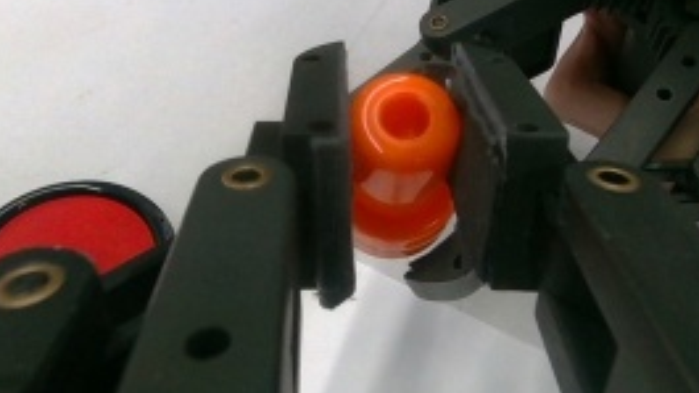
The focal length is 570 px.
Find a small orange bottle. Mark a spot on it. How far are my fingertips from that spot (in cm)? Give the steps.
Where the fingertips would meet: pixel (384, 123), depth ≈ 10.8 cm
Small orange bottle: pixel (402, 109), depth ≈ 10.0 cm
Ahead = object depth − fingertip depth = 10.0 − 10.8 = -0.8 cm
Right of the fingertips ≈ 0.3 cm
Down from the fingertips ≈ -0.2 cm
Distance = √(ahead² + right² + down²) = √((-0.8)² + 0.3² + (-0.2)²) = 0.9 cm
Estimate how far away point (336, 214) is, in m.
0.082
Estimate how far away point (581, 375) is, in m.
0.072
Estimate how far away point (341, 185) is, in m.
0.081
